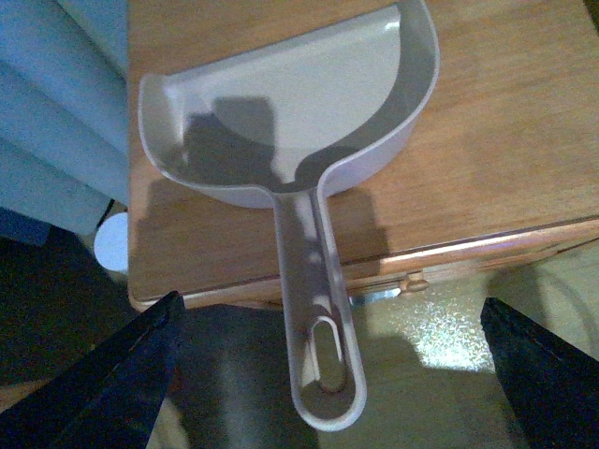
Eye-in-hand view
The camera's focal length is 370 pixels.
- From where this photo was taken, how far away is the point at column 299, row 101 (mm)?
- Around 307 mm.
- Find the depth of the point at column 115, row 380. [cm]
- 6.9 cm from the camera.
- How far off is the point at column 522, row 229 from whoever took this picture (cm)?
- Roughly 24.4 cm from the viewpoint.
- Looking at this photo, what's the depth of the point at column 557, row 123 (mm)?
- Its depth is about 258 mm.
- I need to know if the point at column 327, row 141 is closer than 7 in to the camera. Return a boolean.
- false
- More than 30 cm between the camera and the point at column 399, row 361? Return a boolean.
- true
